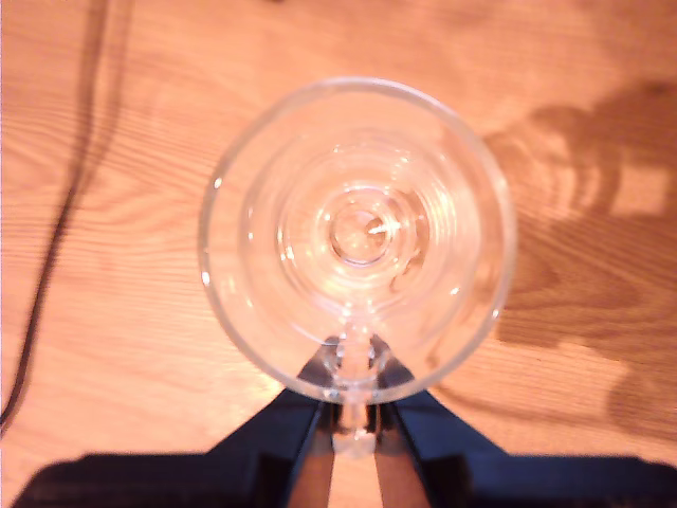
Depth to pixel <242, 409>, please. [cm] Approximately 28.1 centimeters.
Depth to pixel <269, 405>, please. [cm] Approximately 9.5 centimeters.
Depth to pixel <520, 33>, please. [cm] Approximately 25.9 centimeters.
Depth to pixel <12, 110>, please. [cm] Approximately 32.3 centimeters.
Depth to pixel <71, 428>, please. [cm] Approximately 30.3 centimeters.
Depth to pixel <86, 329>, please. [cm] Approximately 30.4 centimeters.
